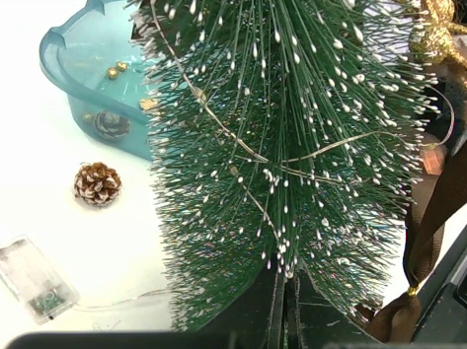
Q: Give me the range from the camera to the pine cone at (98, 182). No need to be exact. Say it as you would aloud.
A: Three hundred seventy-eight millimetres.
Q: Not the length, the width: how wide is the pine cone at (98, 182)? No need to be exact. Say it as you would aloud.
A: Forty-one millimetres.
